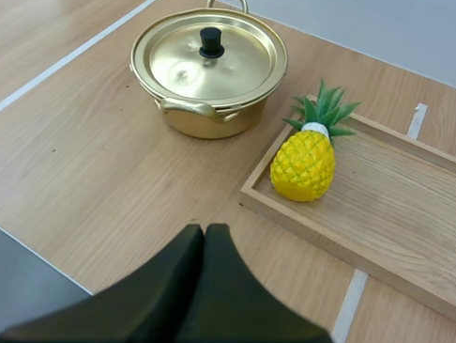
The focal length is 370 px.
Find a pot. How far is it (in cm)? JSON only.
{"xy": [209, 74], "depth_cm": 37.8}
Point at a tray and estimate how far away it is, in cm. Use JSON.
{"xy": [423, 212], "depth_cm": 36.4}
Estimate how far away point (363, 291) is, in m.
0.32
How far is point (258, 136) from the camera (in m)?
0.43
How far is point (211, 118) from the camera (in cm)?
34.3
